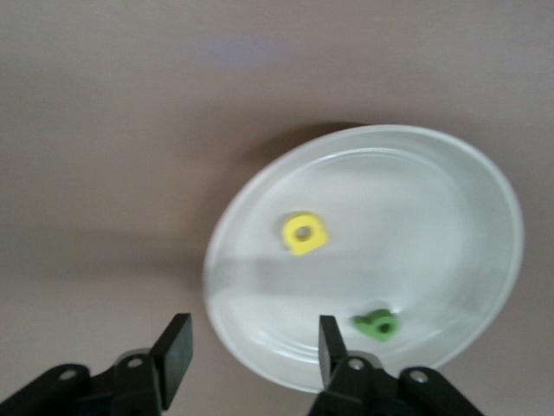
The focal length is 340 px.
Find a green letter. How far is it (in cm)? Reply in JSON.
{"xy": [376, 324], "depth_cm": 24.6}
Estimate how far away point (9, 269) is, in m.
0.213
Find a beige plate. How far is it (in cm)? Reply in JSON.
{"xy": [485, 181], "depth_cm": 19.4}
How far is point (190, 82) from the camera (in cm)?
17.9
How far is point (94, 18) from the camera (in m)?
0.163
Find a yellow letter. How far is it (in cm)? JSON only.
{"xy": [305, 234], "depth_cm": 21.3}
